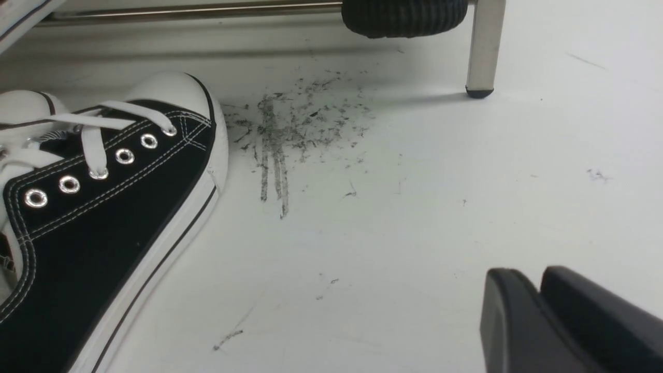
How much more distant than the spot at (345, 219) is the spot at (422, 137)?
2.0 inches
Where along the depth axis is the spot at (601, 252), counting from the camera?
10.2 inches
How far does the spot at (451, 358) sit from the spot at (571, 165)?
6.3 inches
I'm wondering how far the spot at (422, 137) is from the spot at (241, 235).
6.0 inches
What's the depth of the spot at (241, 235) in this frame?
11.9 inches
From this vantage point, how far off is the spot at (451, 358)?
9.0 inches
